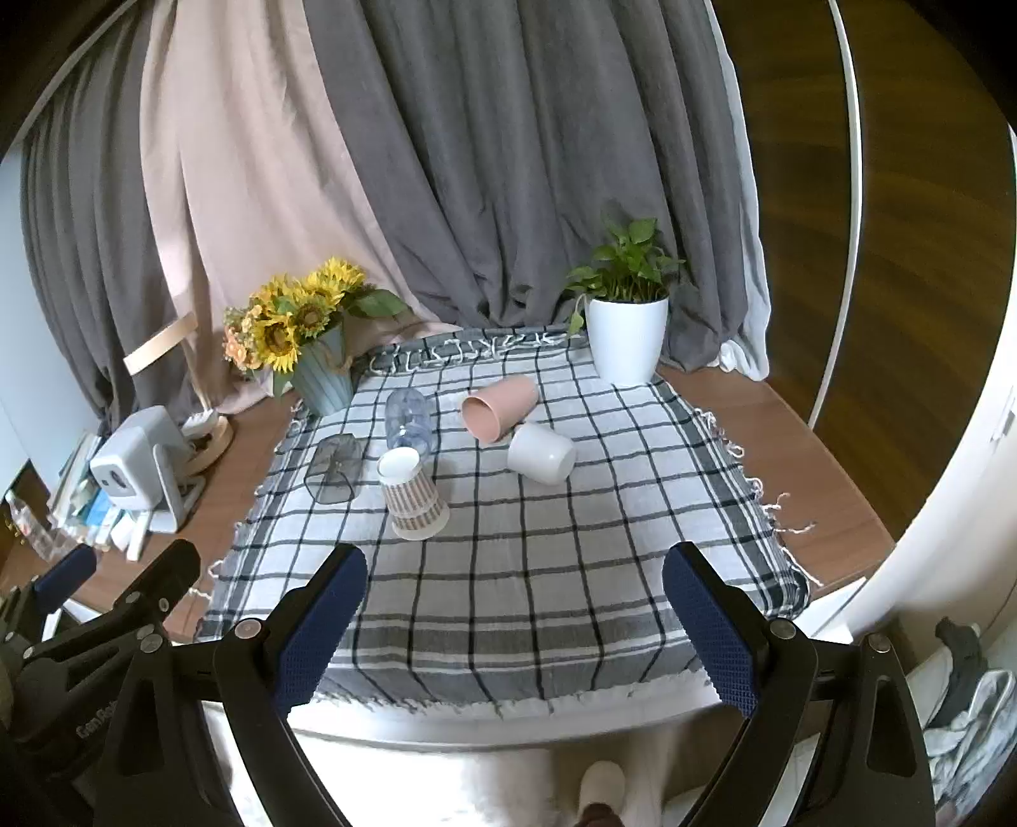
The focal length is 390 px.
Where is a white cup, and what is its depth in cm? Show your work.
Position in the image: (541, 454)
Edges: (531, 479), (552, 429)
Apparent size = sqrt((552 - 531)**2 + (479 - 429)**2) = 54 px
Real size ~ 6.3 cm
Distance from the camera = focal length * real size / apparent size = 390 * 6.3 / 54 = 45.5 cm
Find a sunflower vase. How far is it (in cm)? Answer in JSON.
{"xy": [320, 375], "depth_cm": 62.5}
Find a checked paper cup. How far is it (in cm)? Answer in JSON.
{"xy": [411, 493], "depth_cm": 40.3}
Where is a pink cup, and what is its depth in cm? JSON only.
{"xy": [499, 405], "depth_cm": 53.1}
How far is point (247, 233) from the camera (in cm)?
54.3
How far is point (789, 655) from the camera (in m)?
0.057
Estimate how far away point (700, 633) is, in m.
0.083
